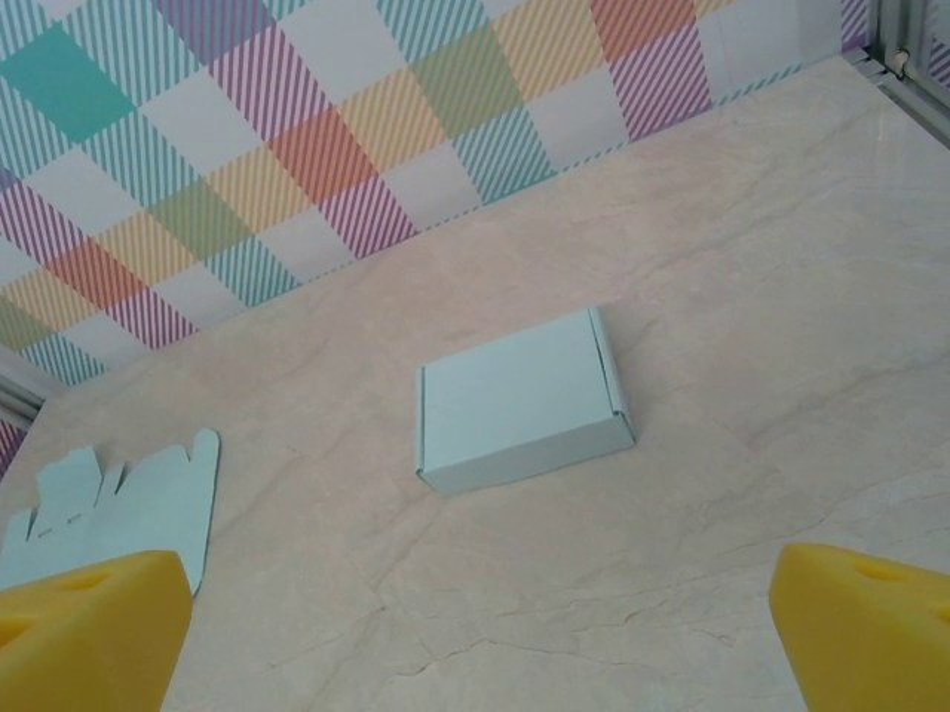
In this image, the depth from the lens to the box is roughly 42 cm.
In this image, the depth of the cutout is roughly 61 cm.
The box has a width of 11 cm.
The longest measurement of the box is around 16 cm.
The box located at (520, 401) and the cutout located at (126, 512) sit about 46 cm from each other.
